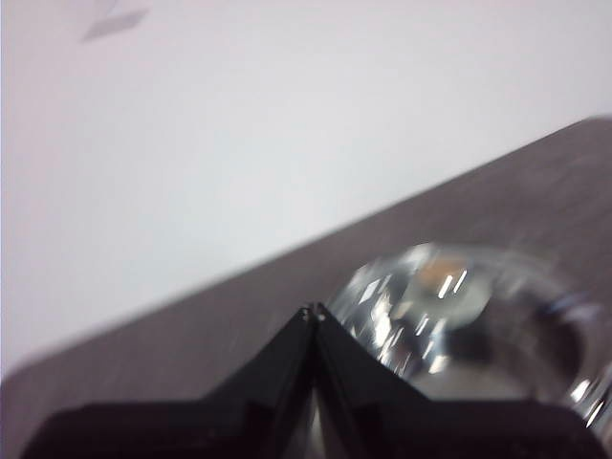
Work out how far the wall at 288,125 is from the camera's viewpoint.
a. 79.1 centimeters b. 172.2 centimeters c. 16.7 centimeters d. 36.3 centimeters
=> a.
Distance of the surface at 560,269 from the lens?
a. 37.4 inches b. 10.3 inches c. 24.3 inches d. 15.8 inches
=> c.
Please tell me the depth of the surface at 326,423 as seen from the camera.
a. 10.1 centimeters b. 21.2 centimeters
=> a.
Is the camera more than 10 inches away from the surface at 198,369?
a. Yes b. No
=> a.
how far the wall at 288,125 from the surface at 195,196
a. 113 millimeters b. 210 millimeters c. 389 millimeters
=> b.
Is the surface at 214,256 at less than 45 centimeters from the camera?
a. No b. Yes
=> a.
